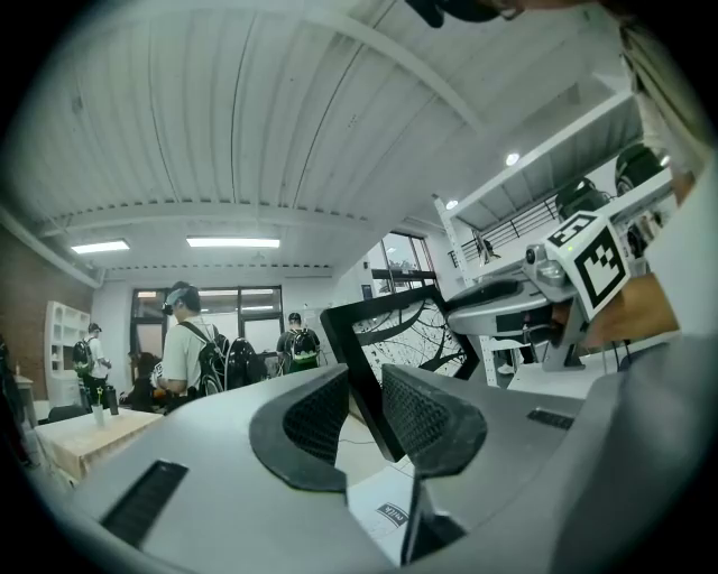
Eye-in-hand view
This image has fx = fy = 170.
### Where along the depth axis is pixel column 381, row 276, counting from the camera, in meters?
5.440 meters

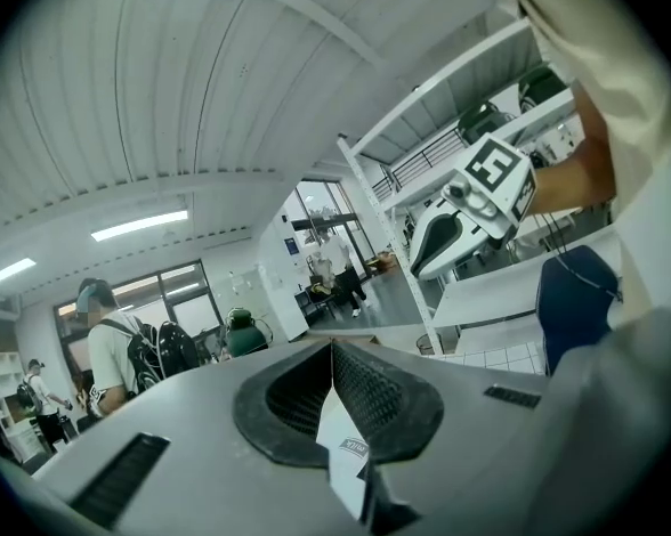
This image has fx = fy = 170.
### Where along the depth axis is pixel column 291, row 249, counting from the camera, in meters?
4.399 meters

